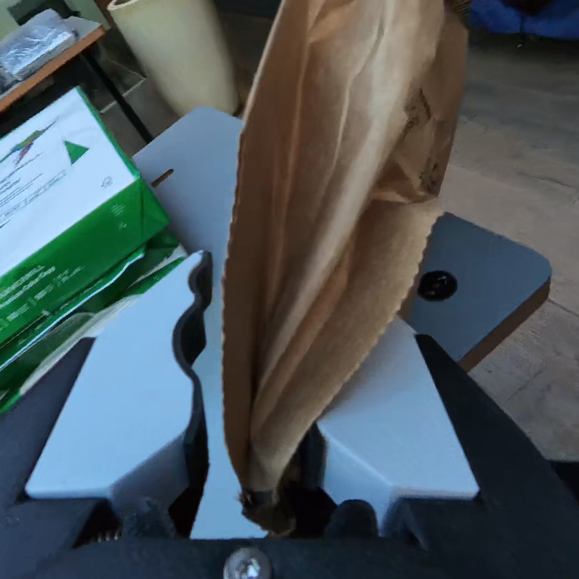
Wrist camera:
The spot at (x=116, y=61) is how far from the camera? 3962 millimeters
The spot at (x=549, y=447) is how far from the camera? 1027 millimeters
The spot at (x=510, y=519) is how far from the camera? 61 millimeters
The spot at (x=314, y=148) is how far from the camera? 81 millimeters
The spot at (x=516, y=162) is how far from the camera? 1600 millimeters
